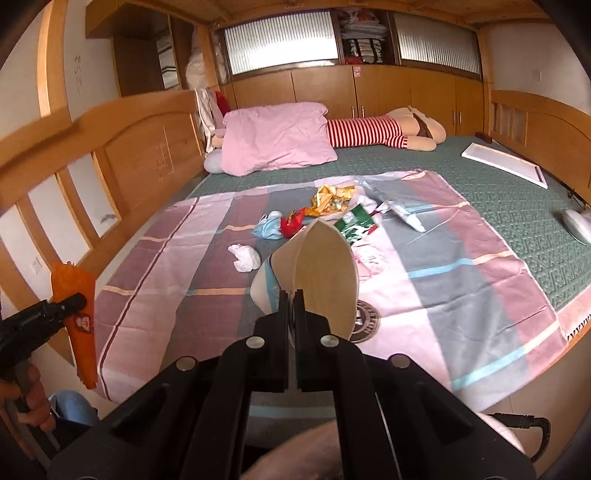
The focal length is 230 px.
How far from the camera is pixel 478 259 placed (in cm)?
33.3

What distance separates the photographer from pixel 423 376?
5.6 cm

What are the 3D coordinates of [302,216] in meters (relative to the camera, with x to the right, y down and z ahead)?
(0.020, -0.048, 0.468)

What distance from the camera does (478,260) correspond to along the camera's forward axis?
33.1 cm

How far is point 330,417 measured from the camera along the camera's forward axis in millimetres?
199

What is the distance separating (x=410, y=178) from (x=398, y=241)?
0.34 m

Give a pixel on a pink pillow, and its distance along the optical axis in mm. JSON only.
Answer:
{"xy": [277, 140], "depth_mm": 895}

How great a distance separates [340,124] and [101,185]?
104.4cm

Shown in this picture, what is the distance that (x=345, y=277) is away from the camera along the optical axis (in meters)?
0.18

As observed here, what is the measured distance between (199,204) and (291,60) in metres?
1.16

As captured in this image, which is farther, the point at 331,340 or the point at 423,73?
the point at 423,73

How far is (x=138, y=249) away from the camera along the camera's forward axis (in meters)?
0.54

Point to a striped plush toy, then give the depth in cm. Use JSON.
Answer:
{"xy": [384, 133], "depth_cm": 97.8}

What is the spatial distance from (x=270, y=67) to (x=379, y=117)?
2.604ft

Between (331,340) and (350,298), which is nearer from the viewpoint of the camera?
(331,340)

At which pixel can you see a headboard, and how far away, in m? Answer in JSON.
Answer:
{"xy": [140, 155], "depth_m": 0.614}

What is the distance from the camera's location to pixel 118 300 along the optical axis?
15.41 inches

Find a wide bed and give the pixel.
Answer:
[517, 207]

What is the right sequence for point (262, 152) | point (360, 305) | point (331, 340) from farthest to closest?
1. point (262, 152)
2. point (360, 305)
3. point (331, 340)

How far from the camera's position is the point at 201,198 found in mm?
788

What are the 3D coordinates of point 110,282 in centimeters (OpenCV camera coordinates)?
(-45.6, 10.8, 42.7)

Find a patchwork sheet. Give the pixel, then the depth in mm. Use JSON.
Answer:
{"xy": [462, 288], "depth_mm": 296}
